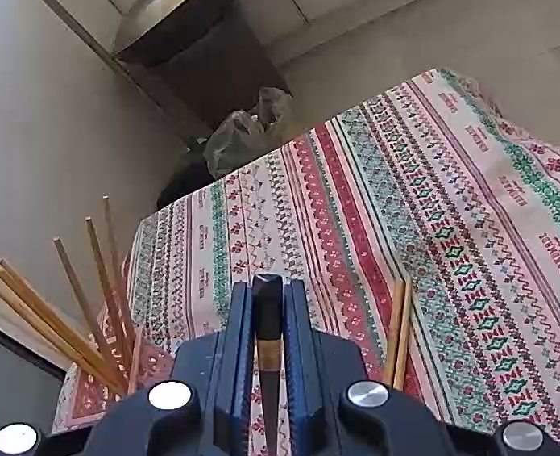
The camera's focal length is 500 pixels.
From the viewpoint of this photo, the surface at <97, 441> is 2.7 in away.
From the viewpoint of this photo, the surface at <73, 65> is 37.8 in away.
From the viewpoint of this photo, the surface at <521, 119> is 29.7 in away.
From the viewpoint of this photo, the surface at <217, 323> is 18.9 in away.
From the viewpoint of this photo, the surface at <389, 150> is 19.2 in away.
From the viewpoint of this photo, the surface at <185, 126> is 44.3 in away.
